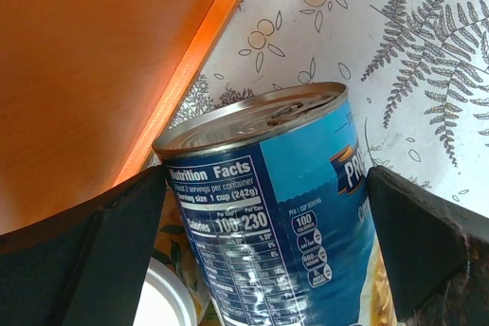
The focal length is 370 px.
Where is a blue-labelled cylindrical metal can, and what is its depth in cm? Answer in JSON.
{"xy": [275, 243], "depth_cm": 11.9}
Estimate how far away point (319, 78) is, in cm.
19.6
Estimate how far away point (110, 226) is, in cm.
9.5
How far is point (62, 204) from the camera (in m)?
0.167
